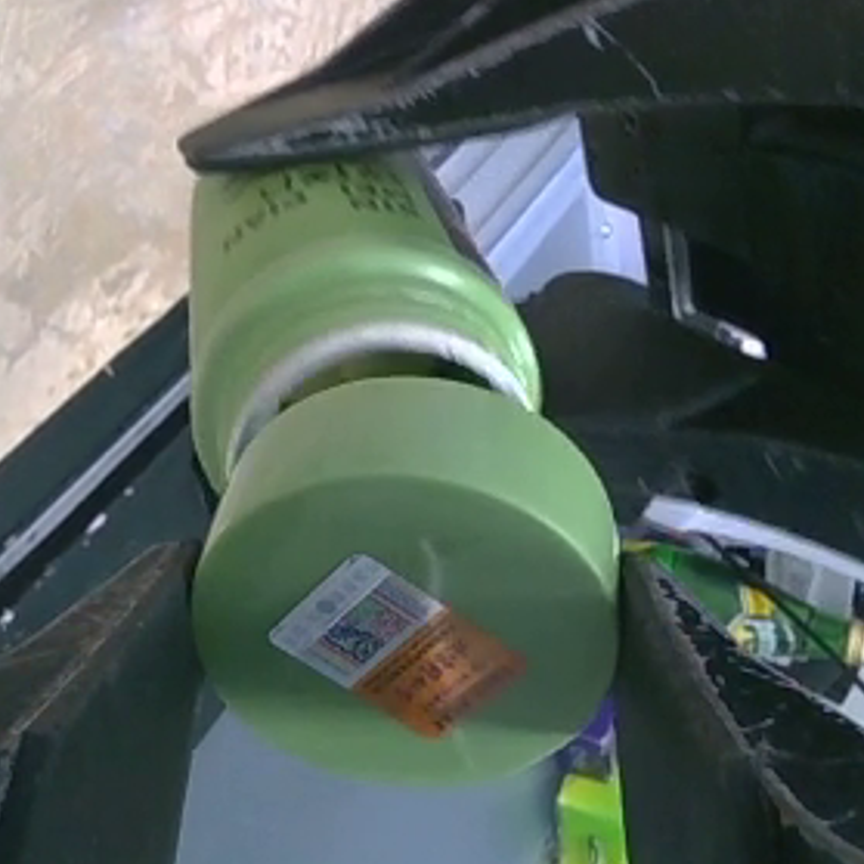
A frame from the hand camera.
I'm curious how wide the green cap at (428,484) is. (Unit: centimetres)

4.6 cm

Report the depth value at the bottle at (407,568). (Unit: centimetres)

13.2 cm

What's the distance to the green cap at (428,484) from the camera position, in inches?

5.0 in

